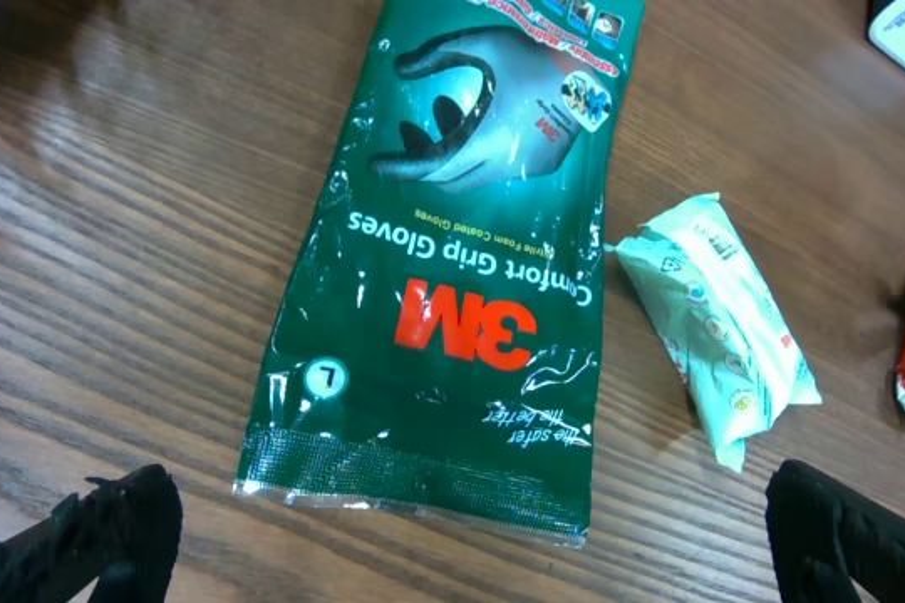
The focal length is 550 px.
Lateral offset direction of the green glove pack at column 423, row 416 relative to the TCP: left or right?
left
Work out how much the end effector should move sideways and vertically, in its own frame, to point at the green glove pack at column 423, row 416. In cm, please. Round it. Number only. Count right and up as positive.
(-2, -6)
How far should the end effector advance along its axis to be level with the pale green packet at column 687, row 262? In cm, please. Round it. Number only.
17
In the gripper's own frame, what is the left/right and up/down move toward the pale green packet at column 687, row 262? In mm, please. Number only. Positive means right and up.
(95, -22)
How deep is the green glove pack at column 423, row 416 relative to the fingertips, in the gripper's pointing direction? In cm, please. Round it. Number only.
10
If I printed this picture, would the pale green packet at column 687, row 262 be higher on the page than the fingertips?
yes
